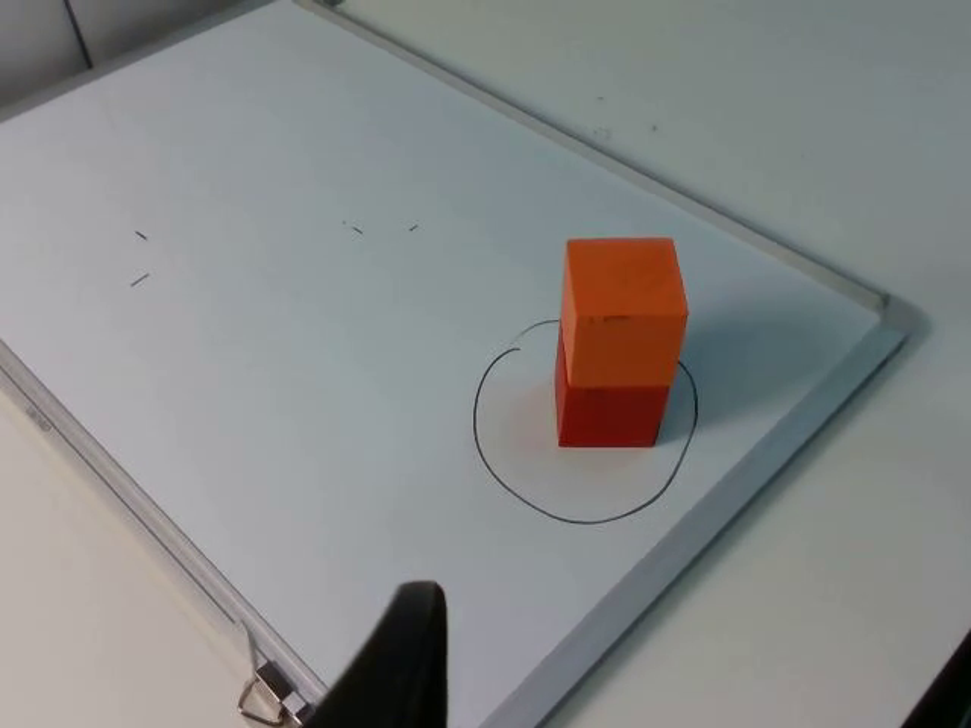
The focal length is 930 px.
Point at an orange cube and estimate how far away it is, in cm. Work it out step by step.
Pixel: (625, 304)
Edges: (624, 238), (624, 387)
Size in pixels = 387 − 238 = 149 px
Real size ≈ 7.0 cm
Distance from the camera = focal length × real size ÷ size in pixels = 930 × 7.0 ÷ 149 = 43.7 cm
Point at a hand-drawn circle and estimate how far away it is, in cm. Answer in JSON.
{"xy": [665, 481], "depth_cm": 47.0}
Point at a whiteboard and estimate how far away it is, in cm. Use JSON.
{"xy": [281, 246], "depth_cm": 59.4}
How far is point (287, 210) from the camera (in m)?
0.62
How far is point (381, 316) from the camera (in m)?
0.55
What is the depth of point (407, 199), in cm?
62.3
